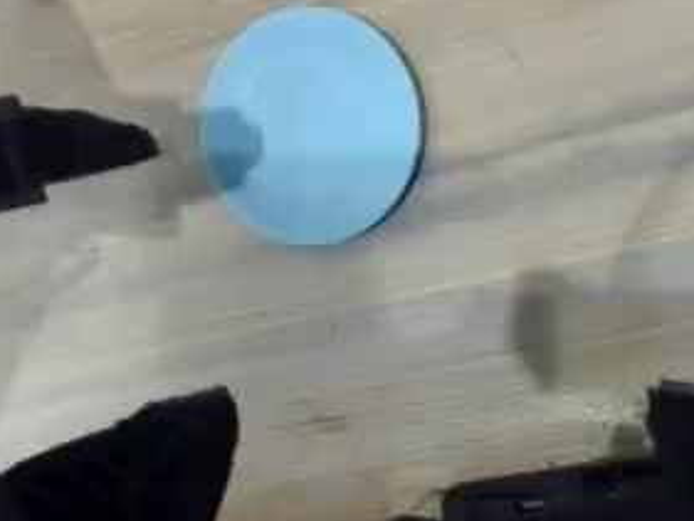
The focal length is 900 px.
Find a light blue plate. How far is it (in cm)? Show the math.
Location: (312, 119)
Opposite edges: (312, 8), (312, 243)
Apparent size = 243 − 8 = 235 px
Real size ≈ 11.3 cm
Distance = focal length × real size ÷ apparent size = 900 × 11.3 ÷ 235 = 43.3 cm
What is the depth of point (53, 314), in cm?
50.1
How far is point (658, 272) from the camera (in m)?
0.420
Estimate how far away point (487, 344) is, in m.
0.444
